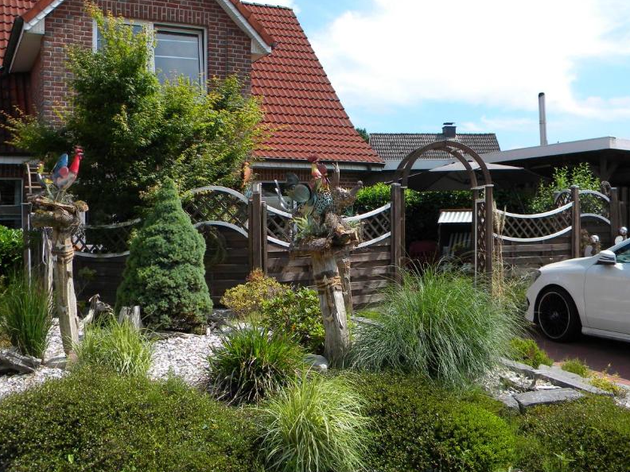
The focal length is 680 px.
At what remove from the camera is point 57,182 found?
5.89 m

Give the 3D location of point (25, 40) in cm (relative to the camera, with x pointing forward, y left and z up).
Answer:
(1220, 526, 356)

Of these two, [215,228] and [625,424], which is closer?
[625,424]

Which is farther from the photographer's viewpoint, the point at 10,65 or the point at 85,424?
the point at 10,65

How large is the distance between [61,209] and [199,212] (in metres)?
3.15

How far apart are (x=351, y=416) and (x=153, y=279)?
3378mm

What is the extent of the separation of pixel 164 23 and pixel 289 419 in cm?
1048

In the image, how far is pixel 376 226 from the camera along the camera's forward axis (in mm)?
10633

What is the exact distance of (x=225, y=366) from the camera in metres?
5.26

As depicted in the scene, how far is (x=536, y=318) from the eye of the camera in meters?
9.08

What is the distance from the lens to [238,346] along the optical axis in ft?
17.2

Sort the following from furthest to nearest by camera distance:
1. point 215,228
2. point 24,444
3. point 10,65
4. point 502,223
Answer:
point 10,65 > point 502,223 > point 215,228 > point 24,444

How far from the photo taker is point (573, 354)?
818 cm

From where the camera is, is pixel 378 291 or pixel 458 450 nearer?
pixel 458 450

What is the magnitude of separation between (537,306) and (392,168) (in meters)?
8.06

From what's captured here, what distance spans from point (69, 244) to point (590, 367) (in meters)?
5.68

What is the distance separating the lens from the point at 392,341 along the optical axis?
18.4 ft

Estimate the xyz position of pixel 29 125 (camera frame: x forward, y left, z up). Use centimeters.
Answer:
(1017, 432, 168)

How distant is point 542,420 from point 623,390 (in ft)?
5.24

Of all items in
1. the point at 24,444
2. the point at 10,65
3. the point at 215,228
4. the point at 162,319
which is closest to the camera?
the point at 24,444

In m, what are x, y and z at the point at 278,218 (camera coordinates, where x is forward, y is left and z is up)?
(9.61, 0.53, 0.24)

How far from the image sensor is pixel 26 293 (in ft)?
20.2

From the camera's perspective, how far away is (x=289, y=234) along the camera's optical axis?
895 centimetres
